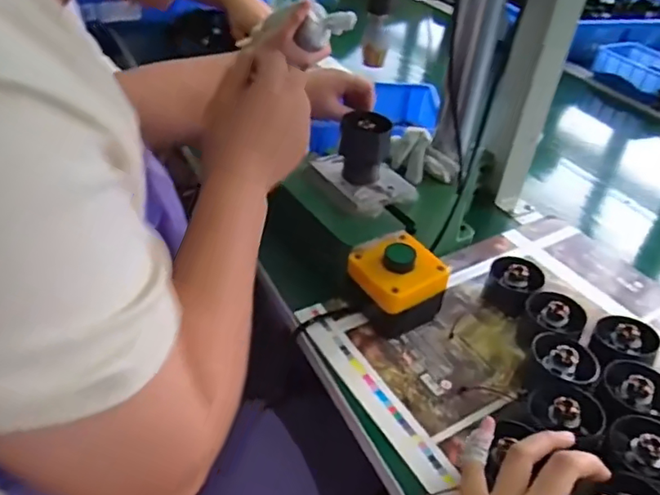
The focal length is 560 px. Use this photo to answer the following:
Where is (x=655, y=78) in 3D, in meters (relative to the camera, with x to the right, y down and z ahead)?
(0.547, -0.283, 0.938)

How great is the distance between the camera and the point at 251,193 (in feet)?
1.438

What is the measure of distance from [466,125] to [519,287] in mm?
181

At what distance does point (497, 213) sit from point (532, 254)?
0.089 m

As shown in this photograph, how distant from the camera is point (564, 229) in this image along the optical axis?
63.7cm

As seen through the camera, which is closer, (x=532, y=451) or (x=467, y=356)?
(x=532, y=451)

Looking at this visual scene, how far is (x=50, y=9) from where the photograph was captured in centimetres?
26.5

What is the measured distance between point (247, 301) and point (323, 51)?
0.557 meters

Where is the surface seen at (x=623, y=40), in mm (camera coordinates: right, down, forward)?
(564, -398, 1073)

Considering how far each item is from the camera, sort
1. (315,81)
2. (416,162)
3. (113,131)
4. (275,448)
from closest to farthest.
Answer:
(113,131) < (275,448) < (416,162) < (315,81)

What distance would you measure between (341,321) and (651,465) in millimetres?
256

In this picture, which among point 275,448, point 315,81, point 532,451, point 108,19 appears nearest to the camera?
point 532,451

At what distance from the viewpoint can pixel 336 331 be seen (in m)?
0.495

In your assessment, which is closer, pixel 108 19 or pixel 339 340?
pixel 339 340

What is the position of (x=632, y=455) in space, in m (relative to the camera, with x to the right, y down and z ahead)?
(0.208, 0.143, 0.384)

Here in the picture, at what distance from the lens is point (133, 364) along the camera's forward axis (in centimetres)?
27.0

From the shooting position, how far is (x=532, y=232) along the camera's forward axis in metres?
0.631

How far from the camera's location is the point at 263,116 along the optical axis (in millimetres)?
444

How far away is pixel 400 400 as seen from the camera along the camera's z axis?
1.451 ft

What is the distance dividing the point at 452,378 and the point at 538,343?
0.243ft

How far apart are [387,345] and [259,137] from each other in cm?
20.7

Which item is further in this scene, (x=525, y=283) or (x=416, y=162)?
(x=416, y=162)

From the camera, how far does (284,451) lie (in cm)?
54.0
